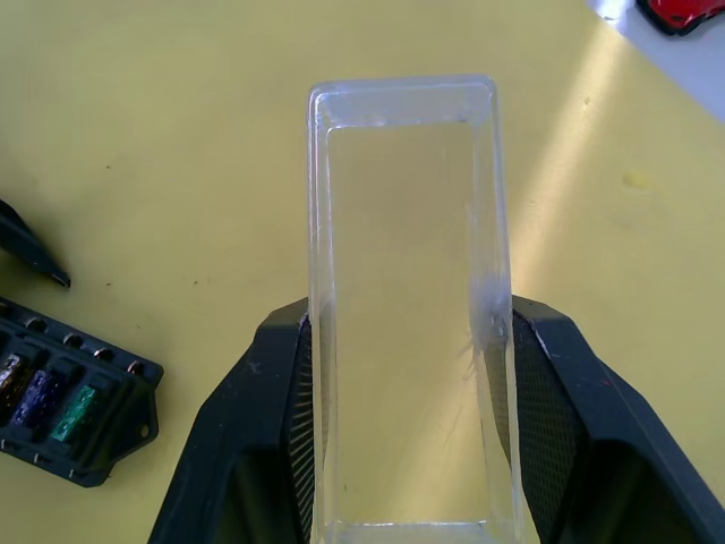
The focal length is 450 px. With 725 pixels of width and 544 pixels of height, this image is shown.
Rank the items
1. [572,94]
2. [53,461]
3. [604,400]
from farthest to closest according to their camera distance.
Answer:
1. [572,94]
2. [53,461]
3. [604,400]

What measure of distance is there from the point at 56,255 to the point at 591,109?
319mm

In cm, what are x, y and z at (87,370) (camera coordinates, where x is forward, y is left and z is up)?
(16.7, 10.5, -4.0)

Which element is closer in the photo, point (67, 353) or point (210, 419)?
point (210, 419)

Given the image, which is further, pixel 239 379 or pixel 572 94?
pixel 572 94

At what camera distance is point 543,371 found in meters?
0.068

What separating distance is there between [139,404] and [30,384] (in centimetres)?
3.8

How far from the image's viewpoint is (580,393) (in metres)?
0.062

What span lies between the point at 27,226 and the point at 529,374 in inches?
8.86

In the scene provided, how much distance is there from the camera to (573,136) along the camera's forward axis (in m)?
0.272

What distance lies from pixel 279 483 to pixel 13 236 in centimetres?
19.7

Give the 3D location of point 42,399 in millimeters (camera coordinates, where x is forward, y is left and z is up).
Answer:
(159, 117, -49)

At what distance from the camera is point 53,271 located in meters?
0.197

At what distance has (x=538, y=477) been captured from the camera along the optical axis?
70 millimetres

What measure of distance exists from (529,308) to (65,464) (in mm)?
178

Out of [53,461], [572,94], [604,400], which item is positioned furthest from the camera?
[572,94]

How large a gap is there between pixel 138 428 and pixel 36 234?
10.7 centimetres

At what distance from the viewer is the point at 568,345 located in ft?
0.229

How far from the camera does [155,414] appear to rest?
181mm

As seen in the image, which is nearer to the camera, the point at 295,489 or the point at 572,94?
the point at 295,489

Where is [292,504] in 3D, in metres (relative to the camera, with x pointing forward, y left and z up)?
(0.063, 0.010, -0.035)

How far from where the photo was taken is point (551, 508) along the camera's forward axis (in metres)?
0.066

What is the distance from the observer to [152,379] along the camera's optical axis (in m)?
0.180
